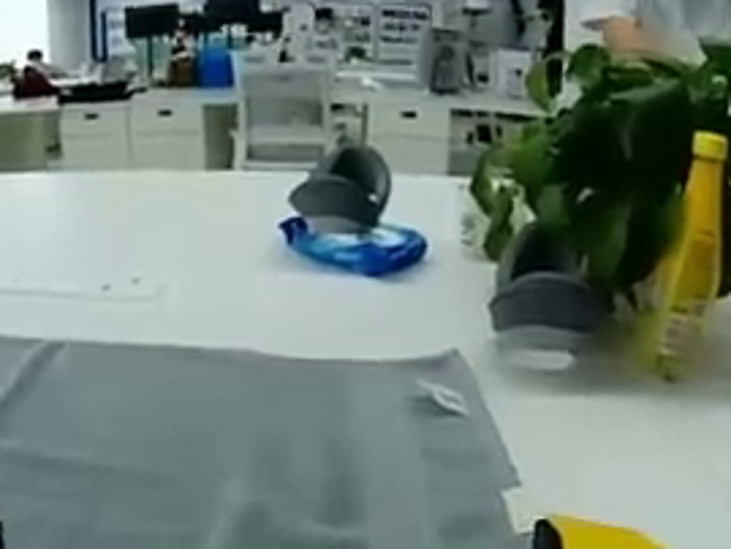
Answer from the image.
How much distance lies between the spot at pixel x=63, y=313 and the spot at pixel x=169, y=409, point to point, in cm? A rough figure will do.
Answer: Approximately 20cm
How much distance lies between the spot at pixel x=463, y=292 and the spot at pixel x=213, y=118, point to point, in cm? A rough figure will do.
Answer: Approximately 244cm
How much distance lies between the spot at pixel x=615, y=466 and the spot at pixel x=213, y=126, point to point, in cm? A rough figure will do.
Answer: Approximately 273cm
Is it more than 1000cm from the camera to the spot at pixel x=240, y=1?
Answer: No
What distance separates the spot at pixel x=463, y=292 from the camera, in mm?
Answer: Approximately 621mm
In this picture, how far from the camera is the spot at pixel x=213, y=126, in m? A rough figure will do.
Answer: Approximately 2.77m
